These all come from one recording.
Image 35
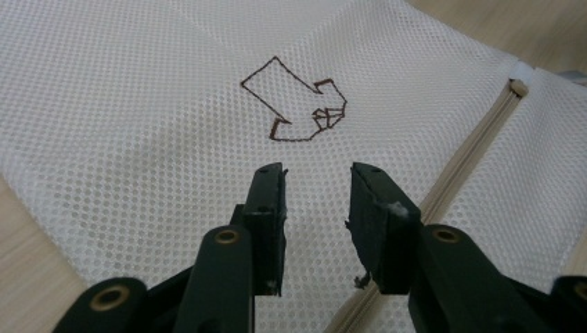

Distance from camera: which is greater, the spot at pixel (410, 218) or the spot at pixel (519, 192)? spot at pixel (519, 192)
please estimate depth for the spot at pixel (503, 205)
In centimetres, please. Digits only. 17.2
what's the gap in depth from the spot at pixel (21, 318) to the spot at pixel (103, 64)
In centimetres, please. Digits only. 6.9
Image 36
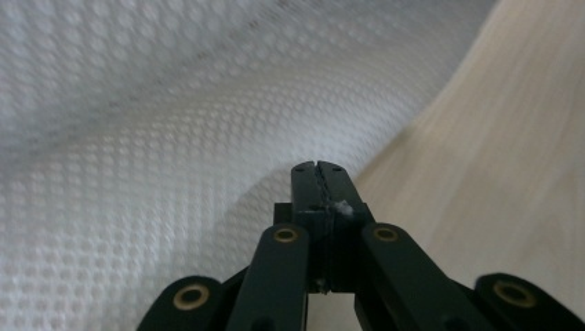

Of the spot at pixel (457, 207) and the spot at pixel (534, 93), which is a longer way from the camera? spot at pixel (534, 93)
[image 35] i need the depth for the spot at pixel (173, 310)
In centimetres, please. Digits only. 6.3
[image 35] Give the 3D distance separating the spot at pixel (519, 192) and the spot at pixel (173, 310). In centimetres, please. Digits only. 19.9
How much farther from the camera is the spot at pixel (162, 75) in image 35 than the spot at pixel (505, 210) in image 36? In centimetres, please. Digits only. 4.4
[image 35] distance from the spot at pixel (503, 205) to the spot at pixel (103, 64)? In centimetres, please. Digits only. 25.9
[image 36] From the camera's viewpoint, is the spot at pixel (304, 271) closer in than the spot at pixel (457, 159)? Yes.
